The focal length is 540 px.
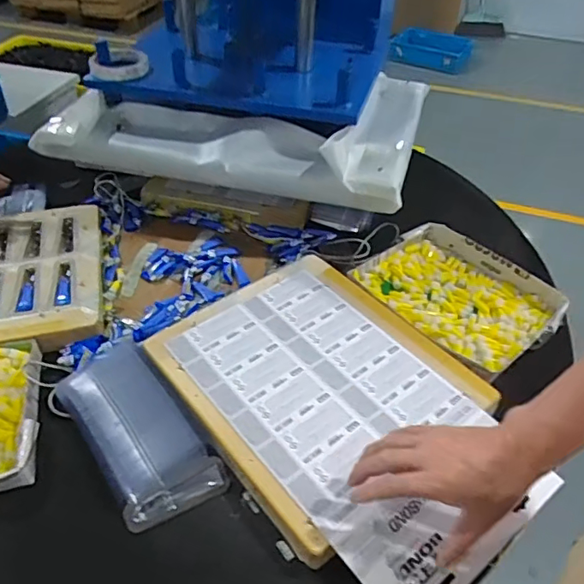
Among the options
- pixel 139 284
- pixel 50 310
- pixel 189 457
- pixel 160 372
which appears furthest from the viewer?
pixel 139 284

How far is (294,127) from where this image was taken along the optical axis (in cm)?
80.6

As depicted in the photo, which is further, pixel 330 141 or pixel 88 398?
pixel 330 141

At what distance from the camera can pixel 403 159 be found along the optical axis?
0.826 metres

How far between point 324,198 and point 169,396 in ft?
1.216

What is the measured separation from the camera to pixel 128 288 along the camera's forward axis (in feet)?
2.601

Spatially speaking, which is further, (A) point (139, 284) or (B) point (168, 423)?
(A) point (139, 284)

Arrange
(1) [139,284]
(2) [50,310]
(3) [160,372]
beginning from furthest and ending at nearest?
(1) [139,284] → (2) [50,310] → (3) [160,372]

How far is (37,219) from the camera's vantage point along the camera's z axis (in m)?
0.866

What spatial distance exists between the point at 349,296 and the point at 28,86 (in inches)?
61.88

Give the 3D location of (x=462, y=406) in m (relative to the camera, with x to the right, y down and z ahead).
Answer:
(0.195, 0.131, 0.613)

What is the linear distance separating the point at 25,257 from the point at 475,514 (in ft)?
2.261

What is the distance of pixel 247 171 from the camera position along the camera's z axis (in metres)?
0.811

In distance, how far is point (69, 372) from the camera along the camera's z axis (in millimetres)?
675

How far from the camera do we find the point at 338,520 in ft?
1.702

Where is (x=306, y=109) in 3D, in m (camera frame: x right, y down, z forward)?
(0.021, -0.271, 0.793)

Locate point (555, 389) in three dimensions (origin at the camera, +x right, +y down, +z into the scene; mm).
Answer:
(223, 82, 453)

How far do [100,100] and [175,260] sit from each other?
0.304 m

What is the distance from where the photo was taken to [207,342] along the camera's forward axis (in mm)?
679

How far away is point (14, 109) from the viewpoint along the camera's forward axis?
5.750 ft

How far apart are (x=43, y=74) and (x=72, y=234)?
4.183ft

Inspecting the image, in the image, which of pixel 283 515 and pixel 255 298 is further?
pixel 255 298

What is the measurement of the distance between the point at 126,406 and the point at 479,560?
40.7 centimetres
